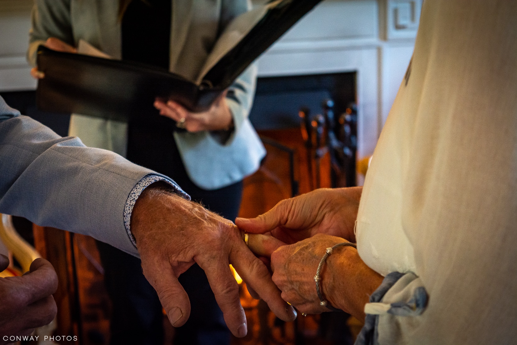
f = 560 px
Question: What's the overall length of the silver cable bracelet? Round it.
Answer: 0.06 m

